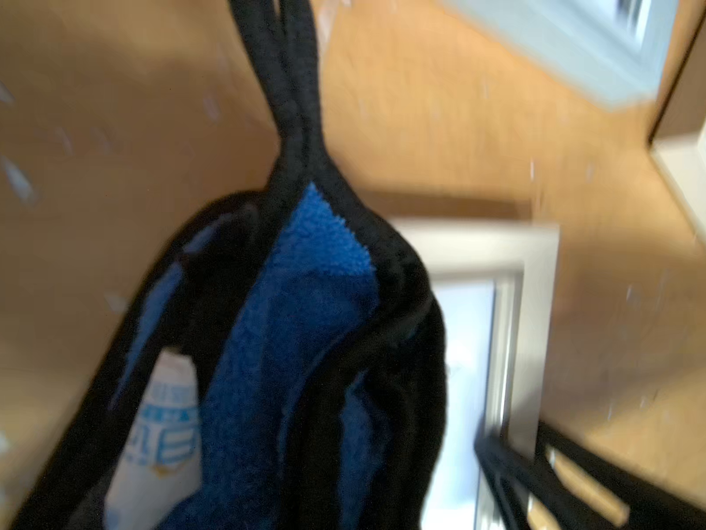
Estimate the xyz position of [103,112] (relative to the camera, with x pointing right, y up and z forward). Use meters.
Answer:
(-0.071, 0.041, 0.080)

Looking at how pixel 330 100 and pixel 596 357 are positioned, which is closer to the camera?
pixel 330 100

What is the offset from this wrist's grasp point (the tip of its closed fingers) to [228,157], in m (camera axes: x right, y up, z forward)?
(-0.036, 0.084, 0.001)

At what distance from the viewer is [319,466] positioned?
2.65 inches

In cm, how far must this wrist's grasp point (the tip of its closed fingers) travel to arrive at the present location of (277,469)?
2.8

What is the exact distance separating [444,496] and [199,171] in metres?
0.182

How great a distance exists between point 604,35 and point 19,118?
0.729 ft

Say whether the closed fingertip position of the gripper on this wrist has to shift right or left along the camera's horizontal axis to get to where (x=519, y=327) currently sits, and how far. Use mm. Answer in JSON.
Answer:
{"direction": "right", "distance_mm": 85}

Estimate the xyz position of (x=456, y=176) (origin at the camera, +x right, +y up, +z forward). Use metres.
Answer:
(0.046, 0.037, 0.138)

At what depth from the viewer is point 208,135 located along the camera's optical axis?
0.303 feet

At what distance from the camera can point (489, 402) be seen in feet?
0.511

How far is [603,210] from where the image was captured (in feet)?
0.627

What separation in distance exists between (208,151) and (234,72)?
0.025 meters

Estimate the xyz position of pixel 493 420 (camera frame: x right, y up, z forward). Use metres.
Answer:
(0.071, -0.074, 0.156)

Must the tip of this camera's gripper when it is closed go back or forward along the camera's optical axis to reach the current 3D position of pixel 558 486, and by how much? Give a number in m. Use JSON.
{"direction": "forward", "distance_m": 0.034}

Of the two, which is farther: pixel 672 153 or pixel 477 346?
pixel 672 153

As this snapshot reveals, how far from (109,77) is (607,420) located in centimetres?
33.6

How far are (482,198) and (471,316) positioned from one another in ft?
0.172

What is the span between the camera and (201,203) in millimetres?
94

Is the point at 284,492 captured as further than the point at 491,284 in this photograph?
No

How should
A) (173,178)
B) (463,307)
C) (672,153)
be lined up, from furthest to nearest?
(672,153), (463,307), (173,178)

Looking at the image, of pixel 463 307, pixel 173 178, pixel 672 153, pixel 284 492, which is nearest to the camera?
pixel 284 492

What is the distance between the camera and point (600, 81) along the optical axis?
15.6 centimetres

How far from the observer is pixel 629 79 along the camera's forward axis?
153 millimetres

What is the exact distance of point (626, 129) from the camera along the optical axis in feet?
0.624

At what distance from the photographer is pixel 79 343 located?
0.085 meters

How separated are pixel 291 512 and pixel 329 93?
118mm
